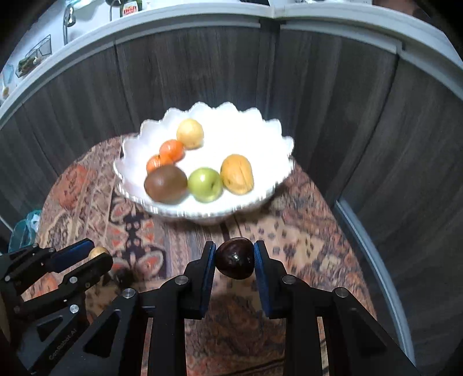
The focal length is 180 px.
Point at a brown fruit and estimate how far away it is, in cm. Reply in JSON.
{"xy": [165, 183], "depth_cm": 22.5}
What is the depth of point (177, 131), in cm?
31.5
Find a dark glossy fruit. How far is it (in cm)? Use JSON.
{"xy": [235, 258], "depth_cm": 10.2}
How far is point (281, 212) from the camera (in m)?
0.243
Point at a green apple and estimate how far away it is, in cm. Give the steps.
Pixel: (205, 184)
Edge pixels: (197, 168), (213, 201)
Apparent size = √((213 - 197)² + (201 - 168)²) = 37 px
Actual size ≈ 5.0 cm
Distance from the camera = focal length × actual size / apparent size = 180 × 5.0 / 37 = 24.3 cm
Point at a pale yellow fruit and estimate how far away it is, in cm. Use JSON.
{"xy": [189, 133], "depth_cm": 30.8}
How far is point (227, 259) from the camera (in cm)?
10.2
